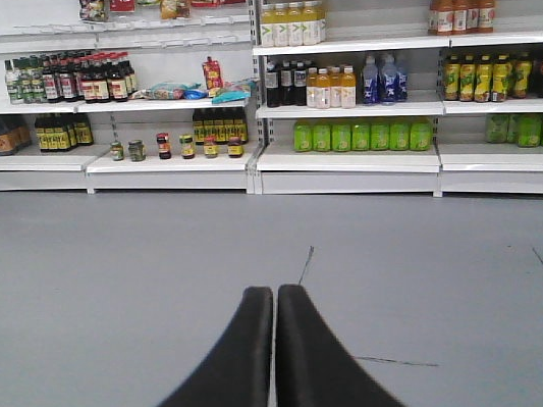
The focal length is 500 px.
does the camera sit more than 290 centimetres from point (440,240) No.
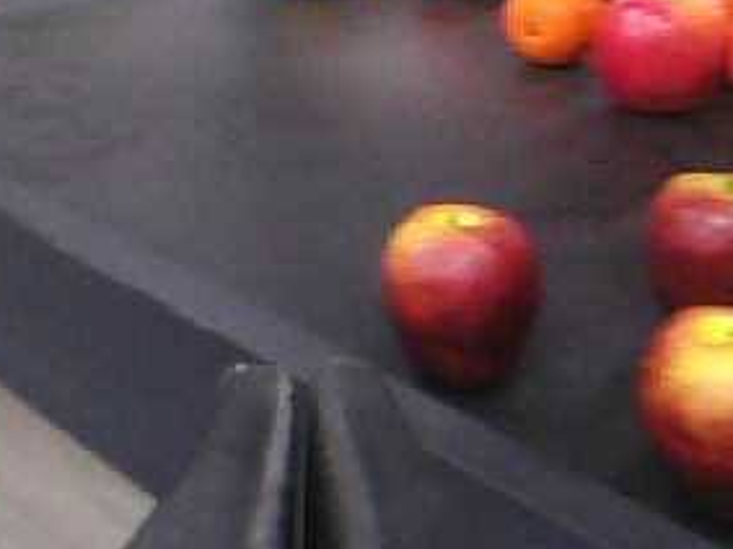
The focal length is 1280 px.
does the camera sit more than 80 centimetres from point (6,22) Yes.
